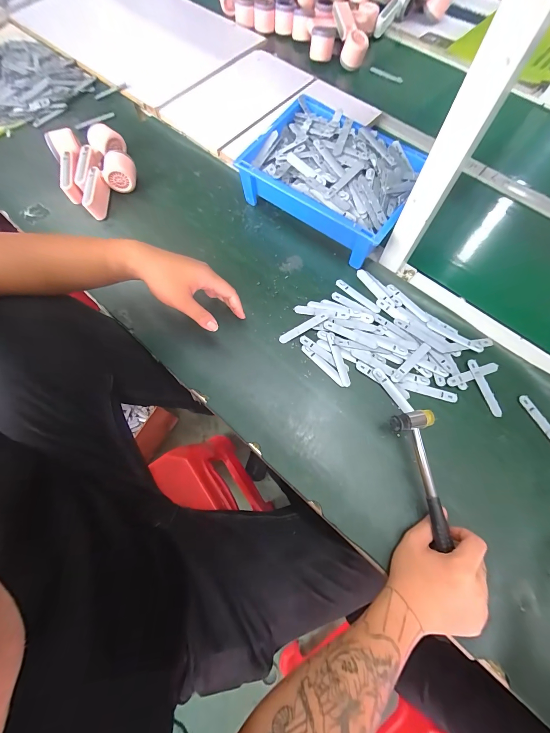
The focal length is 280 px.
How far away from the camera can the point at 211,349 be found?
0.483 meters

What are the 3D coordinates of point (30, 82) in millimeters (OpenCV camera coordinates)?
(-630, -733, 734)

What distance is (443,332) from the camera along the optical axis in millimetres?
485

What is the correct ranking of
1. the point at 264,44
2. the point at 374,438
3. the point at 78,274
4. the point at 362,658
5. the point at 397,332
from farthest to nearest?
the point at 264,44 > the point at 397,332 > the point at 374,438 > the point at 78,274 > the point at 362,658

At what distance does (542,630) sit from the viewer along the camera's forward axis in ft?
1.174

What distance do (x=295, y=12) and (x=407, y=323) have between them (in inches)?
39.48

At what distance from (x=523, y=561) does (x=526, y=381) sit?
10.17 inches

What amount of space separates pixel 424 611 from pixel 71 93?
4.186 ft

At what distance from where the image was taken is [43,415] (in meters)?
0.392

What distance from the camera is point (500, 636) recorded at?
1.161 feet

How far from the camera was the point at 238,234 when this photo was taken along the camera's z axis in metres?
0.577

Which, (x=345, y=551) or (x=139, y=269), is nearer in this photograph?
(x=139, y=269)

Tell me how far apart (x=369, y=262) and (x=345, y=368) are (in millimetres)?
212

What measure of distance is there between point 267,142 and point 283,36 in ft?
2.045

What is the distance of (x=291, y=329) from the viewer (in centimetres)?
49.5

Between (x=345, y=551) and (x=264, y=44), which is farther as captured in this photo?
(x=264, y=44)

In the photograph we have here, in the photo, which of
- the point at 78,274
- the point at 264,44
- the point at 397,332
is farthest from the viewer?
the point at 264,44

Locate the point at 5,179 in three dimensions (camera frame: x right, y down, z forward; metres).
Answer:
(-0.608, -0.422, 0.642)

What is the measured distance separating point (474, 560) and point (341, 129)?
701 mm

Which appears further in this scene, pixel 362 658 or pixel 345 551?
pixel 345 551

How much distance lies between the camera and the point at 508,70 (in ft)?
0.872

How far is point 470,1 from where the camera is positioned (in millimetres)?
812

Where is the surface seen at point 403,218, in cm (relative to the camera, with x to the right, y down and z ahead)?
(20.2, -23.2, 44.6)
